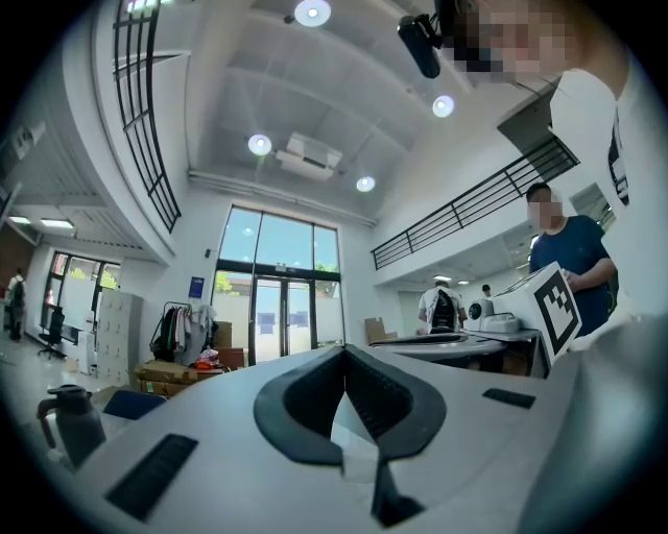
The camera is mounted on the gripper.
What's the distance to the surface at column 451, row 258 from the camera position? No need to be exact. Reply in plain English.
3.5 m from the camera.
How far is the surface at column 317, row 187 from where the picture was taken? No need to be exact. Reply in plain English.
Approximately 5.5 m.
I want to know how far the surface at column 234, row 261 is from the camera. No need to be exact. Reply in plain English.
The camera is 3.7 m from the surface at column 234, row 261.
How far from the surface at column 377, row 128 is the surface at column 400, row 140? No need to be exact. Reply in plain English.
About 1.1 m apart.
